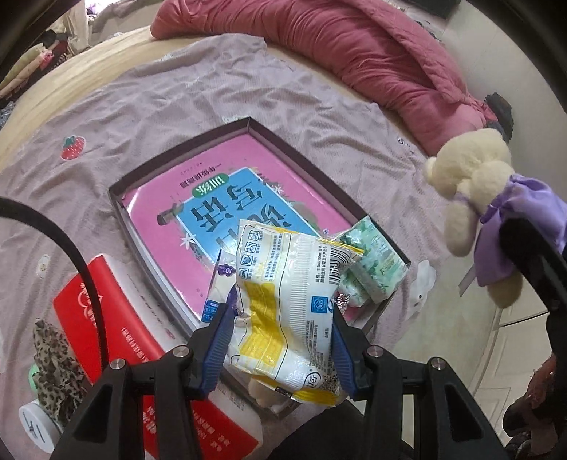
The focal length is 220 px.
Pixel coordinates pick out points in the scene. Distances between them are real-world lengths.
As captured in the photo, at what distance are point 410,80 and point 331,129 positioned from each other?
0.289m

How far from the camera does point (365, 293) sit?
0.692 feet

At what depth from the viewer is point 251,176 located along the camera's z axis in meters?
0.284

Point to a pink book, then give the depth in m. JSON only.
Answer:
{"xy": [209, 199], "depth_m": 0.254}

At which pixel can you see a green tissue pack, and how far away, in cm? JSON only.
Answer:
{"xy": [369, 264], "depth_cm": 19.6}

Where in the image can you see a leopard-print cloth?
(56, 362)

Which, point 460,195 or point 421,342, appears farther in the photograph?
point 421,342

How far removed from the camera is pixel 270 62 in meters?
0.479

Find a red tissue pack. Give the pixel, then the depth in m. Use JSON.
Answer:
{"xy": [111, 322], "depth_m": 0.105}

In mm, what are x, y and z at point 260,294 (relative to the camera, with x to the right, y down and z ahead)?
(-11, 33, 109)

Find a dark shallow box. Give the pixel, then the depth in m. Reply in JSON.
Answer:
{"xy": [216, 137], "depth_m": 0.289}

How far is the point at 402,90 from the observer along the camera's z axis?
38.6 cm

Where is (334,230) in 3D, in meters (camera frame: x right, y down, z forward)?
(0.062, 0.000, 0.271)

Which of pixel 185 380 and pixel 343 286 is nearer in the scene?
pixel 185 380

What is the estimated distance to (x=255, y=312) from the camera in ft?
0.368

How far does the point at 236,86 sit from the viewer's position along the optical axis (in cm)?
37.9

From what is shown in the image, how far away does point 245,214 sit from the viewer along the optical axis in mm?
253

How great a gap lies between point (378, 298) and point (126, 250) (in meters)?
0.273

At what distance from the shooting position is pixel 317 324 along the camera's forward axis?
3.80 inches

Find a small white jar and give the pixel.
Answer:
(34,428)

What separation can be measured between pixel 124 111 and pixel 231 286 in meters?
0.419

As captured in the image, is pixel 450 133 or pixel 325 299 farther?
pixel 450 133

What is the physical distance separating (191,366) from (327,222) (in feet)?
0.767
